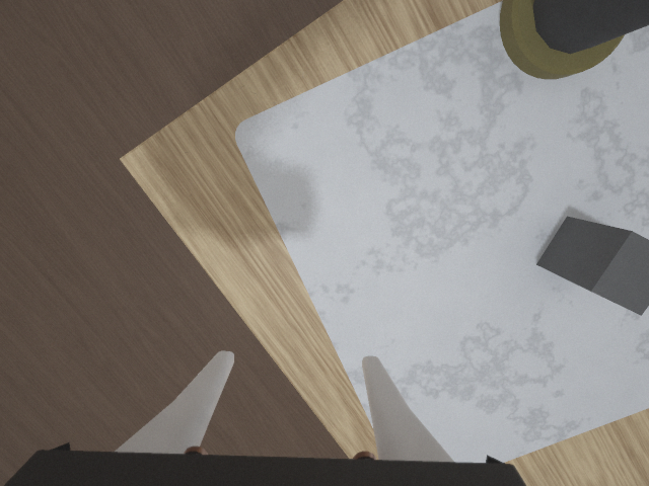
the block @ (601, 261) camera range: 10.1 inches
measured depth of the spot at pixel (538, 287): 12.7 inches
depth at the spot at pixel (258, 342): 44.8 inches
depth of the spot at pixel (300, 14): 36.4 inches
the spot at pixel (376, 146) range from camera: 11.4 inches
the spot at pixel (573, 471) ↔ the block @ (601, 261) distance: 10.3 inches
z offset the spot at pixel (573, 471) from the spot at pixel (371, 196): 2.9 inches
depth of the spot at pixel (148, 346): 44.4 inches
